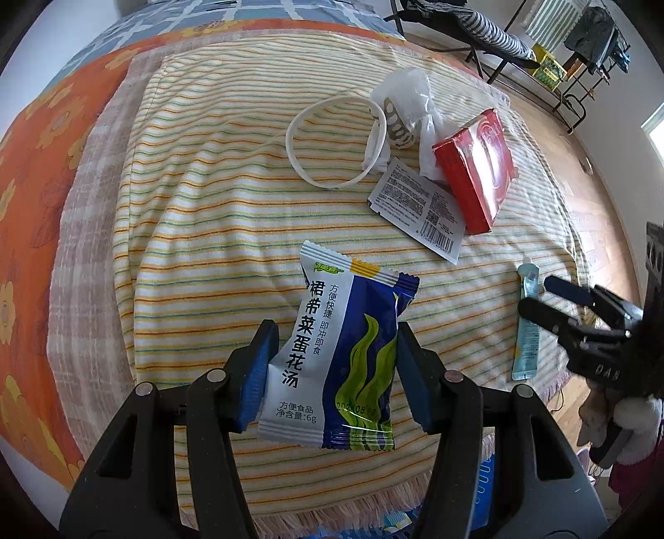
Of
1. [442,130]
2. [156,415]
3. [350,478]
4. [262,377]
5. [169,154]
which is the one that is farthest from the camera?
[442,130]

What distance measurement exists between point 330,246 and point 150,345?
121mm

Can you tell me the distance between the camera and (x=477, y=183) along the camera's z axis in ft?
0.528

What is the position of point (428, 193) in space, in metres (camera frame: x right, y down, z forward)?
(0.074, -0.053, 0.185)

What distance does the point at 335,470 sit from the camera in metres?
0.112

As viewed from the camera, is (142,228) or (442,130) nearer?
(142,228)

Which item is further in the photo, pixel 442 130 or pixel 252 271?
pixel 442 130

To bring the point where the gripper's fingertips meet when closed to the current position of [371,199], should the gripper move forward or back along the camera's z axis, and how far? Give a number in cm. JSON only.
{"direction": "forward", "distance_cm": 3.9}

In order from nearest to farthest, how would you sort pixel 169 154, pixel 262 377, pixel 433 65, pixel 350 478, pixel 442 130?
pixel 262 377 < pixel 350 478 < pixel 169 154 < pixel 442 130 < pixel 433 65

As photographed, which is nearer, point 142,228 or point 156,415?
point 156,415

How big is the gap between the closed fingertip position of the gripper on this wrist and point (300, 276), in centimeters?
3.4

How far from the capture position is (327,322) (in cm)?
10.6

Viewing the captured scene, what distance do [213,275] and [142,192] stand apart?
83 millimetres

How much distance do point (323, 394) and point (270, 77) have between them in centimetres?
25.8

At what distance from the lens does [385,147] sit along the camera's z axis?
17.0 centimetres

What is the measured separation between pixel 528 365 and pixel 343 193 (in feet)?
0.690

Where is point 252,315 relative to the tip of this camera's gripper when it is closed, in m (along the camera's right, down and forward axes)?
(-0.043, -0.006, 0.000)

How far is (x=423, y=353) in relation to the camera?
0.090 m

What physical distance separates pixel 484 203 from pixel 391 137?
0.087 meters

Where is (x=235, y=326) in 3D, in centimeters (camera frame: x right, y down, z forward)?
(-5.2, 3.4, 12.7)

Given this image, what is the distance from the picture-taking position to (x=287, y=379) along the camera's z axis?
9.4 centimetres

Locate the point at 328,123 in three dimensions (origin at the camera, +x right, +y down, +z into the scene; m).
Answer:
(-0.004, -0.112, 0.186)

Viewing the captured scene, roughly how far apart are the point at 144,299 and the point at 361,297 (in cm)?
11.8

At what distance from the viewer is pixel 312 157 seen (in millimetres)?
172

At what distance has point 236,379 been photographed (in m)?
0.074

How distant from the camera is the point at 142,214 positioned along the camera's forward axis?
5.07 inches

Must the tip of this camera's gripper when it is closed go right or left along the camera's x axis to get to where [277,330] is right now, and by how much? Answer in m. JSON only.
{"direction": "left", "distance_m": 0.025}
